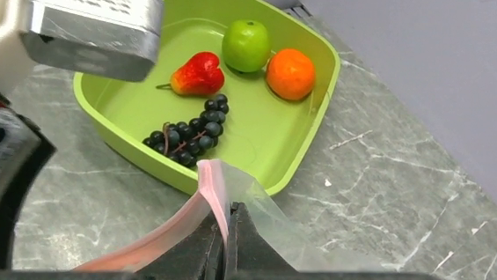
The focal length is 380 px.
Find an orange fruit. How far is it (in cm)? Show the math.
Pixel: (291, 71)
Endpoints: (268, 63), (313, 85)
Size in pixels = √((313 - 268)² + (85 - 63)²) = 50 px
Actual size ≈ 7.9 cm
Distance = focal length · actual size / size in pixels = 380 · 7.9 / 50 = 60.0 cm
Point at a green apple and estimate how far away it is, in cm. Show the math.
Pixel: (247, 51)
Endpoints: (246, 20), (246, 71)
Size in pixels = 71 - 20 = 51 px
Actual size ≈ 7.6 cm
Distance = focal length · actual size / size in pixels = 380 · 7.6 / 51 = 56.6 cm
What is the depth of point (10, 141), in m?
0.098
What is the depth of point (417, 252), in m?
0.535
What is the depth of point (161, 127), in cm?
51.5
